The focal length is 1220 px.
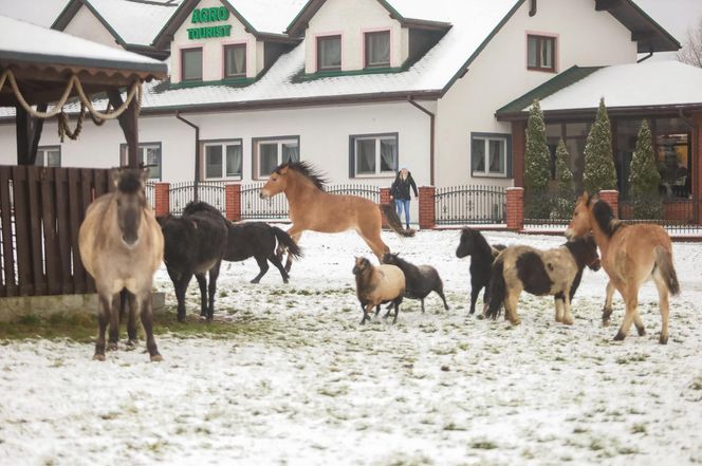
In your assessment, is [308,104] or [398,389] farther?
[308,104]

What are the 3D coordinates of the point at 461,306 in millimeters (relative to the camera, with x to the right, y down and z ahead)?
(1611, 1079, 17781)

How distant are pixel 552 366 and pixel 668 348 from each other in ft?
6.69

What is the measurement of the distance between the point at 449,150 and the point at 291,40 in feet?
28.3

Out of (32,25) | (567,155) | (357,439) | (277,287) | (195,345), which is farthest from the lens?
(567,155)

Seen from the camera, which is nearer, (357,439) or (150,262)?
(357,439)

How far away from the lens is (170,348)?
12.6m

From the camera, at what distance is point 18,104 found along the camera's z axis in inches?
631

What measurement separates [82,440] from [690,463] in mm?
4066

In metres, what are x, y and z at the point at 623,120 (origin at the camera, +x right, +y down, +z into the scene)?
(8.13, -3.35, 36.41)

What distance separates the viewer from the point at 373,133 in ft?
121

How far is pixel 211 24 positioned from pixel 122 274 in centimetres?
3093

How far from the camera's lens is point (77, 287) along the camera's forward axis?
14.3 meters

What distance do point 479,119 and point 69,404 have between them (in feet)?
92.8

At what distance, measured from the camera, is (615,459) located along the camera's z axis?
26.1 feet

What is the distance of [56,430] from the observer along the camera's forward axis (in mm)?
8656

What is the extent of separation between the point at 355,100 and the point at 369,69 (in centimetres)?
197

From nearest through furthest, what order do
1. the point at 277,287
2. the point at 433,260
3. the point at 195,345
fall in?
the point at 195,345 → the point at 277,287 → the point at 433,260

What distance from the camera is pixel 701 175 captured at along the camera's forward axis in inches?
1375

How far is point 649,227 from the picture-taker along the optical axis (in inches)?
545

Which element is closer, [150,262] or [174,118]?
[150,262]

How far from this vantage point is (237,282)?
21.0 m

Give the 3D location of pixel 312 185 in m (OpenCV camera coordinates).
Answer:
(-0.72, -0.89, 22.89)
